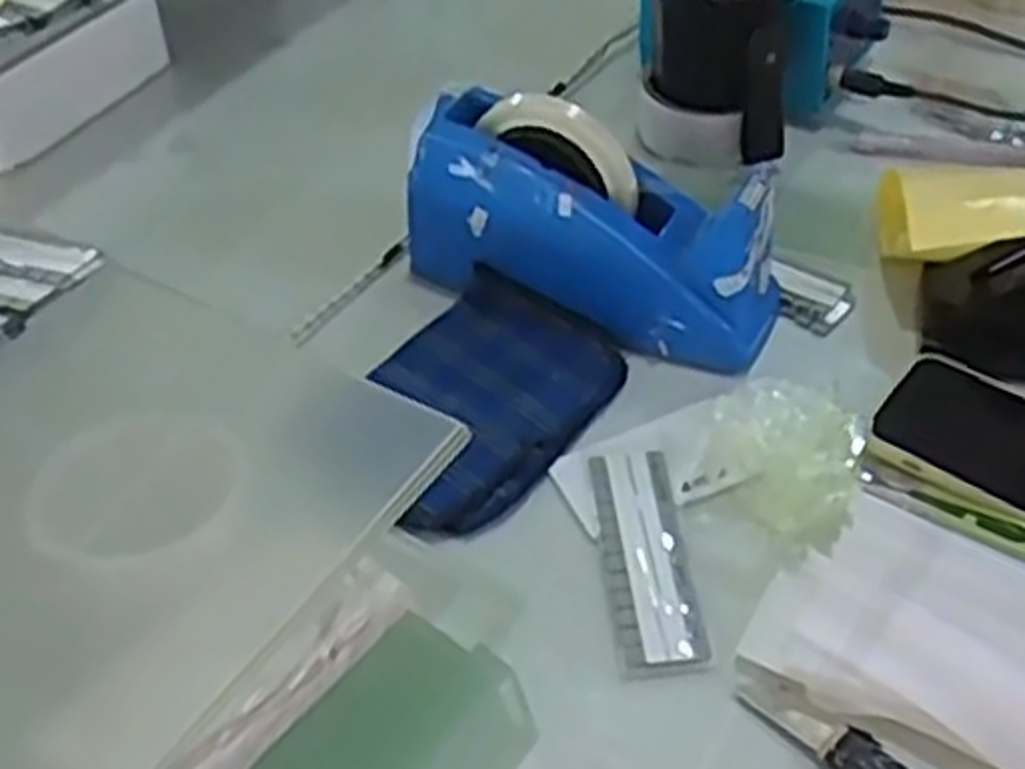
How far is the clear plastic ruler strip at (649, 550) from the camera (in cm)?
60.3
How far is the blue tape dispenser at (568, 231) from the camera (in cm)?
70.2
